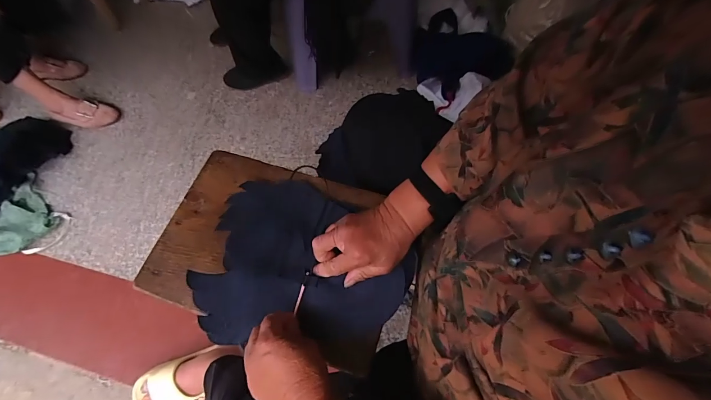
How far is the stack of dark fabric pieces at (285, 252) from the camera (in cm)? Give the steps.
Opposite edges: (186, 273), (414, 273)
True size ≈ 29.5 cm
Apparent size = 414 − 186 = 228 px
Focal length ≈ 340 px
Depth = focal length × true size / apparent size = 340 × 29.5 / 228 = 44.0 cm
